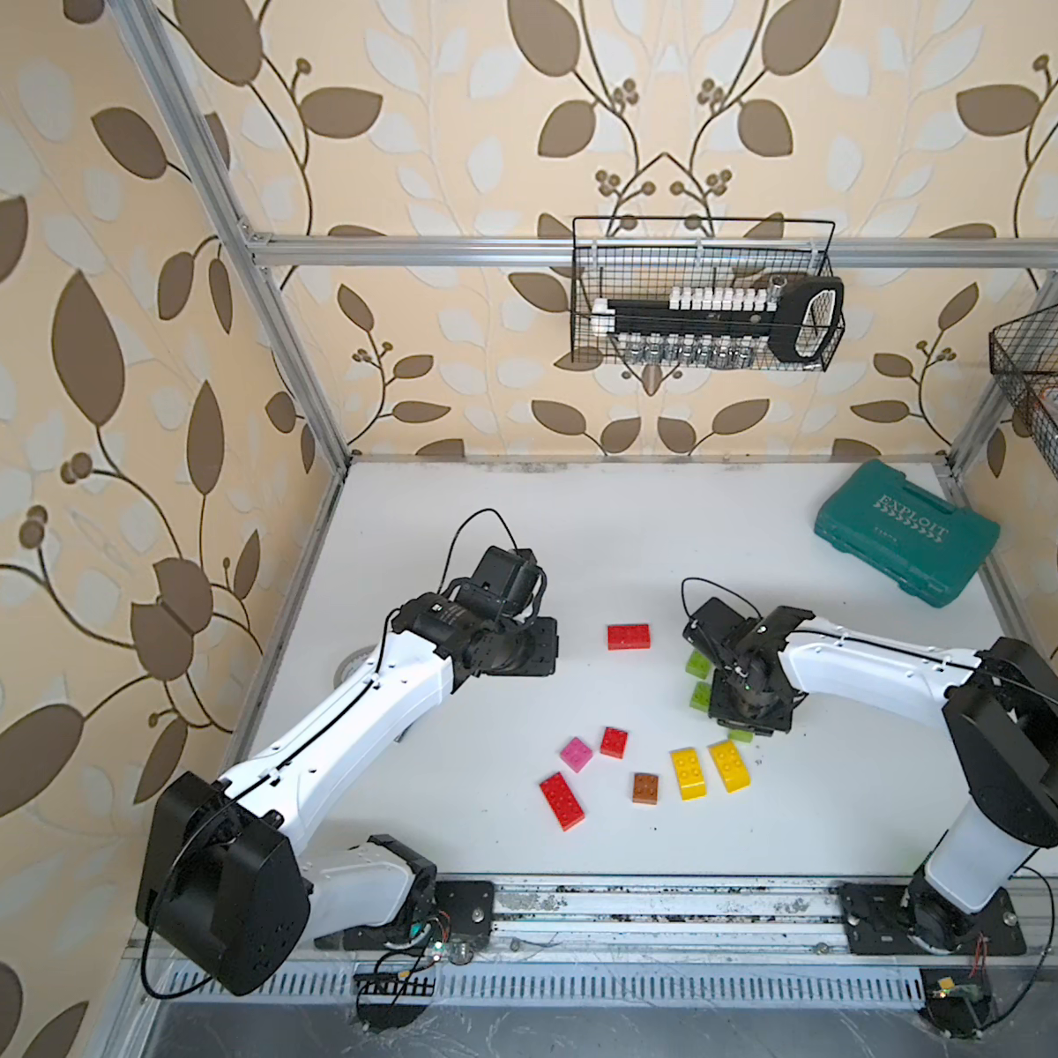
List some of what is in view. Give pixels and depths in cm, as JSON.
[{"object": "small red lego brick", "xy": [614, 742], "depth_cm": 87.4}, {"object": "red long lego brick", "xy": [622, 637], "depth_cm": 97.3}, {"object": "yellow lego brick", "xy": [693, 786], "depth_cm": 84.5}, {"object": "long red lego", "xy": [555, 789], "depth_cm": 83.5}, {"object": "orange lego brick", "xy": [644, 787], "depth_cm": 83.7}, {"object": "black socket set holder", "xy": [795, 319], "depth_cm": 85.1}]
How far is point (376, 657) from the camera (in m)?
0.526
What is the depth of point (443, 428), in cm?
120.7
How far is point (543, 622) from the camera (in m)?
0.739
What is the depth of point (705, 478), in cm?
123.0
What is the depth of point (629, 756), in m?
0.886
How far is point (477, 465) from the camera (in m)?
1.223
